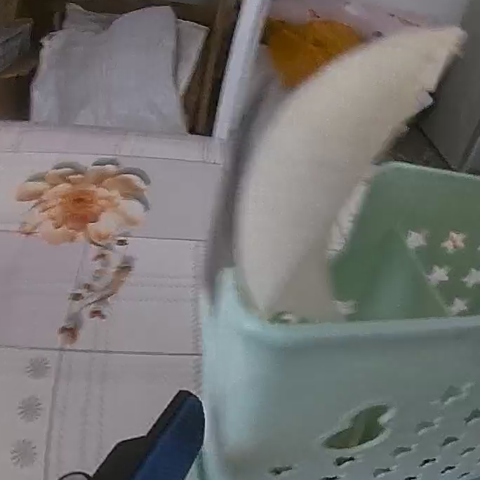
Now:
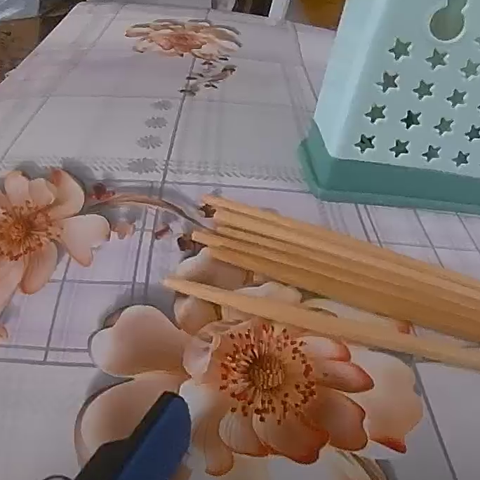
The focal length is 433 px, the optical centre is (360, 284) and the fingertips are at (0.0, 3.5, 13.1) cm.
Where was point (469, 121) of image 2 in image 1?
[401, 476]
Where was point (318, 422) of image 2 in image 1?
out of view
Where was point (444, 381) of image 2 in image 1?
out of view
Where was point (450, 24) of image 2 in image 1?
[360, 434]
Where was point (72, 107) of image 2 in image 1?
out of view
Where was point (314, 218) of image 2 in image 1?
out of view
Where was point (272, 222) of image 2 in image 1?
out of view
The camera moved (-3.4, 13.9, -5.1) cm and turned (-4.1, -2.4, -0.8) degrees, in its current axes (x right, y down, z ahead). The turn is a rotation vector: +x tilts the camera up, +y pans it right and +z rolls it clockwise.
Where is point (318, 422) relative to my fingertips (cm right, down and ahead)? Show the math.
Match in image 1: out of view, so can't triangulate
Depth by eye ≈ 12.7 cm
Right of the camera ≈ -1.3 cm
Down from the camera ≈ 4.2 cm
Offset = (right, down, depth) − fingertips = (-1.3, 4.2, 12.7) − (0.0, 3.5, 13.1) = (-1.3, 0.7, -0.4) cm
Between the fingers? yes
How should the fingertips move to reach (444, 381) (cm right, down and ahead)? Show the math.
Match in image 1: out of view, so can't triangulate
Depth by eye ≈ 15.3 cm
Right of the camera ≈ 3.1 cm
Down from the camera ≈ 3.5 cm
Offset = (right, down, depth) − fingertips = (3.1, 3.5, 15.3) − (0.0, 3.5, 13.1) = (3.1, 0.0, 2.2) cm
Between the fingers? no
